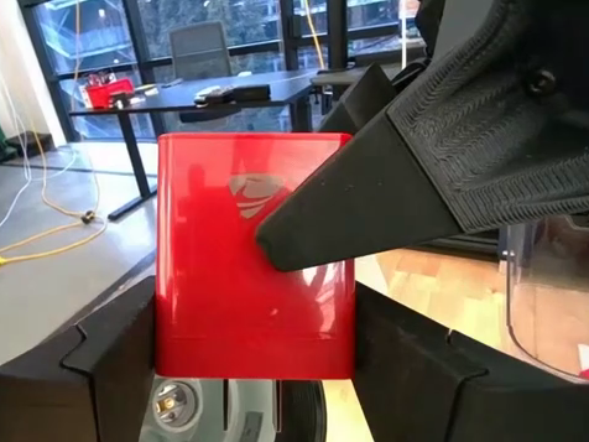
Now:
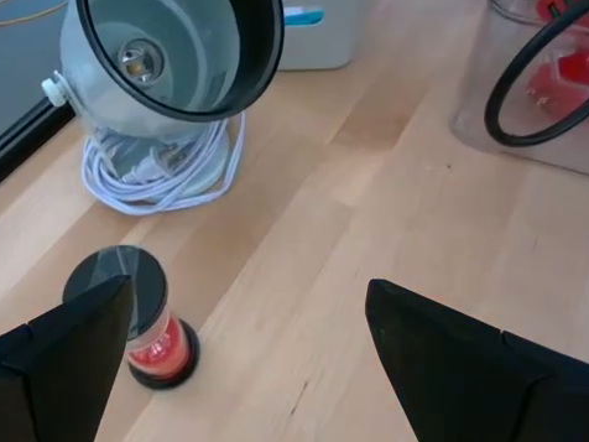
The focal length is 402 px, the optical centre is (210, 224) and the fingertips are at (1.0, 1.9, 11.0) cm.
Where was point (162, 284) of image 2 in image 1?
out of view
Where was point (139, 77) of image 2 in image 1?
[167, 413]
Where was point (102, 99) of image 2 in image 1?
out of view
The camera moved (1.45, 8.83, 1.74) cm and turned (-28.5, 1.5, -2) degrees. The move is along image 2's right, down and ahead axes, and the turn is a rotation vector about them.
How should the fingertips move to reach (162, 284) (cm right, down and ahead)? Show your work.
Match in image 1: out of view, so can't triangulate
Estimated depth ≈ 17.7 cm
Right of the camera = (x - centre x) * depth / focal length = (162 - 210) * 17.7 / 402 = -2.1 cm
Down from the camera = (y - centre y) * depth / focal length = (284 - 224) * 17.7 / 402 = 2.6 cm
Offset = (right, down, depth) - fingertips = (-2.1, 2.6, 17.7) - (1.0, 1.9, 11.0) = (-3.1, 0.7, 6.7) cm
Would closing now pinch that exact spot? no
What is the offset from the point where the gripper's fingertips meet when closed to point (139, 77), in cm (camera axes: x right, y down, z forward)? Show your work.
Match in image 1: (167, 413)
Lens distortion: small
With the camera's turn undone = (167, 413) rotated by (28.5, -1.5, 2) degrees = (158, 199)
Disparity in y = 199 - 77 = 122 px
Pixels from centre = 199 - 224 = -25 px
Depth = (focal length * move down - pixels from centre * move ahead) / disparity = (402 * 8.83 - (-25) * 1.74) / 122 = (3549.66 - (-43.5)) / 122 = 3593.16 / 122 = 29.5 cm
Right of the camera = (x - centre x) * depth / focal length = (139 - 210) * 29.5 / 402 = -5.2 cm
Down from the camera = (y - centre y) * depth / focal length = (77 - 224) * 29.5 / 402 = -10.8 cm
Offset = (right, down, depth) - fingertips = (-5.2, -10.8, 29.5) - (1.0, 1.9, 11.0) = (-6.2, -12.7, 18.5) cm
Would closing now pinch that exact spot? no
